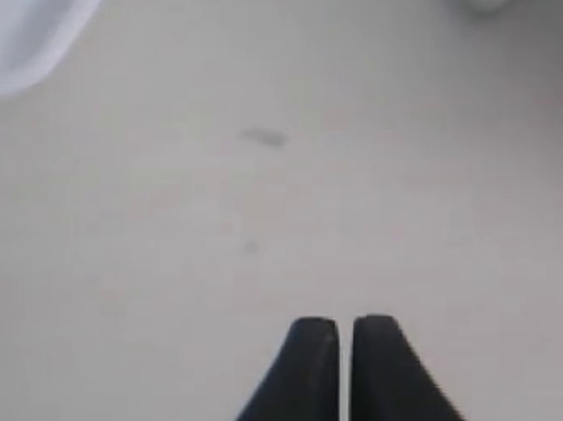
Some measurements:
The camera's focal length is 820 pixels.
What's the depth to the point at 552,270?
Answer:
23.2 cm.
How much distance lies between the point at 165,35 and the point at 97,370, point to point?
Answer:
10.8 cm.
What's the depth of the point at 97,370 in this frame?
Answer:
27.1 cm.
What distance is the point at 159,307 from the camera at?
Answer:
26.3 cm.
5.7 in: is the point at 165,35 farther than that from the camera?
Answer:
Yes.
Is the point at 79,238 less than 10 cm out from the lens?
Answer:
No.
